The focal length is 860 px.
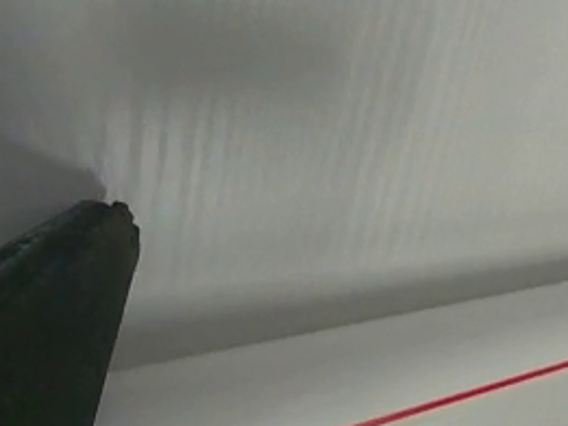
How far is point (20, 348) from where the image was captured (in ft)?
0.371

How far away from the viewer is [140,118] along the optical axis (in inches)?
6.06

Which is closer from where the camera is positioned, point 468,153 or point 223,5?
point 223,5

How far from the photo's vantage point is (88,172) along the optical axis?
15.4 centimetres

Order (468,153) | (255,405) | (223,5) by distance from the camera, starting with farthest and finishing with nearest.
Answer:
(468,153), (255,405), (223,5)

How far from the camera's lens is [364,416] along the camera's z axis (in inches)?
7.47

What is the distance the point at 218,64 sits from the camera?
15.7cm

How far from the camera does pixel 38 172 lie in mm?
149

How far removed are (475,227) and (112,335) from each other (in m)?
0.101

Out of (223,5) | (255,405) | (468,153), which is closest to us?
(223,5)

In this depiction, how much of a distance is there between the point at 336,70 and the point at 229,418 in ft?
0.232

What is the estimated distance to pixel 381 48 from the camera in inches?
6.88

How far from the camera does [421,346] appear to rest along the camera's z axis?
0.202 m

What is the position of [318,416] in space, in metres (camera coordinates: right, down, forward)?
(0.008, 0.041, 0.182)

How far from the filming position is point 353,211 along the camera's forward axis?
191 mm

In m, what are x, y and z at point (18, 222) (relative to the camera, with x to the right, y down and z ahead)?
(-0.044, 0.001, 0.151)

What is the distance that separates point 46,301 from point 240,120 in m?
0.058

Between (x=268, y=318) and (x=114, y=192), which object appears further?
(x=268, y=318)

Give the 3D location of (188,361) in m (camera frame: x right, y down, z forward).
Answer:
(-0.019, 0.029, 0.179)

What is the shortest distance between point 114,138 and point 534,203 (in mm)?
120

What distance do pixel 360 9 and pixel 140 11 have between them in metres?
0.046

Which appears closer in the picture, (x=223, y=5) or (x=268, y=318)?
(x=223, y=5)
